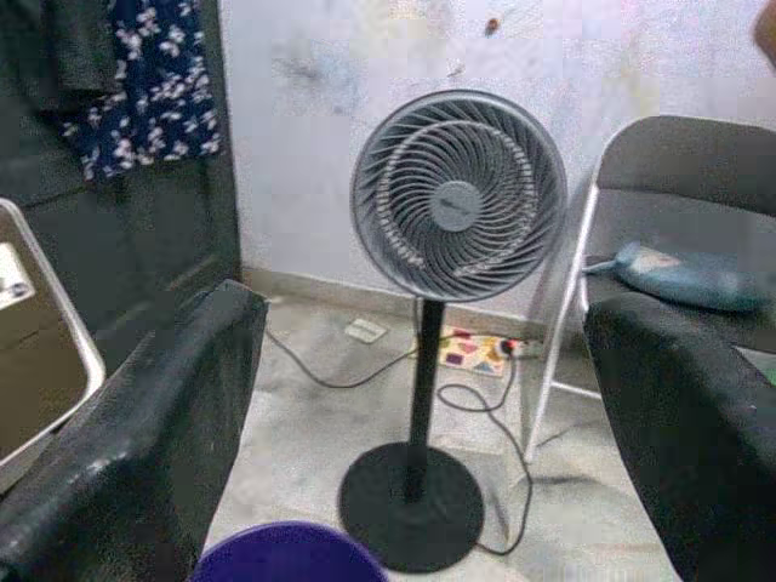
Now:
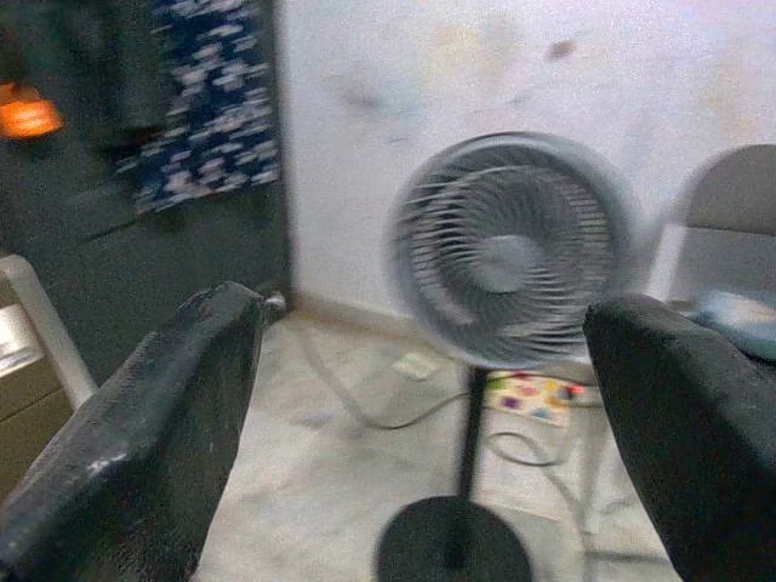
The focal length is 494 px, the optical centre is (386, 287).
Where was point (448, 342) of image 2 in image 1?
[407, 280]
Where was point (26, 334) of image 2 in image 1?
[18, 271]
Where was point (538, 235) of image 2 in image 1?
[485, 180]
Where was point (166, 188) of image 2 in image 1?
[115, 154]
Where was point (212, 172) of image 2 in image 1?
[160, 140]
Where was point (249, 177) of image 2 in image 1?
[195, 146]
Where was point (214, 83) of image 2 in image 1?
[155, 48]
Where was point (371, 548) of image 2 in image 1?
[334, 491]
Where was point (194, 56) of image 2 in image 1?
[137, 18]
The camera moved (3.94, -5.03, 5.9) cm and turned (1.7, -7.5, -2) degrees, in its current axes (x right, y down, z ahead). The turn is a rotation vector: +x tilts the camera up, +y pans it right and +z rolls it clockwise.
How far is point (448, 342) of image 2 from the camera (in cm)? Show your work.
In image 1: (407, 280)
Lens distortion: small
With the camera's turn undone = (407, 280) rotated by (-1.7, 7.5, 2) degrees = (472, 297)
Parallax in y = 297 - 342 = -45 px
Pixels from centre = 297 - 287 = 10 px
Depth = (focal length * move down - pixels from centre * move ahead) / parallax = (494 * (-5.03) - 10 * 5.9) / (-45) = (-2484.82 - 59) / (-45) = -2543.82 / (-45) = 56.5 cm
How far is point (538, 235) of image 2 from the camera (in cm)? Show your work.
In image 1: (485, 180)
Lens distortion: small
With the camera's turn undone = (485, 180) rotated by (-1.7, 7.5, 2) degrees = (557, 196)
Parallax in y = 196 - 235 = -39 px
Pixels from centre = 196 - 287 = -91 px
Depth = (focal length * move down - pixels from centre * move ahead) / parallax = (494 * (-5.03) - (-91) * 5.9) / (-39) = (-2484.82 - (-536.9)) / (-39) = -1947.92 / (-39) = 49.9 cm
